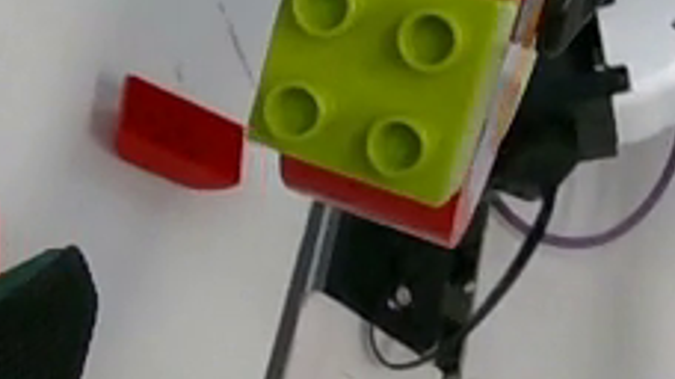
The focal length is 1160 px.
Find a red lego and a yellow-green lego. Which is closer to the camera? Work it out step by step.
Red lego: at (185, 143), depth ≈ 51.5 cm
Yellow-green lego: at (386, 48), depth ≈ 16.0 cm
Compare the depths: 16.0 < 51.5
Closer to the camera: yellow-green lego
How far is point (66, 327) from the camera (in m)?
0.144
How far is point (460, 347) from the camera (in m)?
0.633
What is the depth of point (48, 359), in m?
0.137
